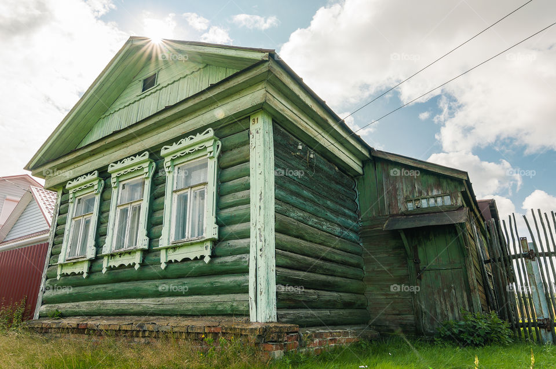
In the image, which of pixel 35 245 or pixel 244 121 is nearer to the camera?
pixel 244 121

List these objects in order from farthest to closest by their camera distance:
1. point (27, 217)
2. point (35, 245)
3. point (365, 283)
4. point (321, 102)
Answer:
point (27, 217) > point (35, 245) > point (365, 283) > point (321, 102)

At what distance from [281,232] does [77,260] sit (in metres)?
4.91

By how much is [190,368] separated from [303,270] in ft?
7.55

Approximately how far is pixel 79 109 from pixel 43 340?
5272 millimetres

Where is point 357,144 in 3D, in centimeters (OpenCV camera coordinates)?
(177, -89, 800)

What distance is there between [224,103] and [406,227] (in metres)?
4.32

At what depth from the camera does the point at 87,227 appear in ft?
26.6

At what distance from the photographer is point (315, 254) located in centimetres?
618

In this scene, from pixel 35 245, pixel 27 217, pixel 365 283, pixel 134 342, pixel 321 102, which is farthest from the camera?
pixel 27 217

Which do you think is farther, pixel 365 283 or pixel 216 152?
pixel 365 283

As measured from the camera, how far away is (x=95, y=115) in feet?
30.0

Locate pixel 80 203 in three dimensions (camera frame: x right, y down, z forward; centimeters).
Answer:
(-471, 46, 851)

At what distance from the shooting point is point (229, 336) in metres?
4.43

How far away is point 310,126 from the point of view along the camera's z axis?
22.0 ft

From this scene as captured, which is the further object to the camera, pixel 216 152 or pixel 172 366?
pixel 216 152

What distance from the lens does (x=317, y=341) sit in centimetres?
535

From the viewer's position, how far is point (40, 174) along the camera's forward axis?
31.4 feet

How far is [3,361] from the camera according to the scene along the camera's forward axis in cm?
484

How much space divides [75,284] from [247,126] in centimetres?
525

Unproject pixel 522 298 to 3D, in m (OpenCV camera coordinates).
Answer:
(4.88, 2.29, 7.15)

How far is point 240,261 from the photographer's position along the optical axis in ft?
16.7

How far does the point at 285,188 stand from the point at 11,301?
9.71 metres
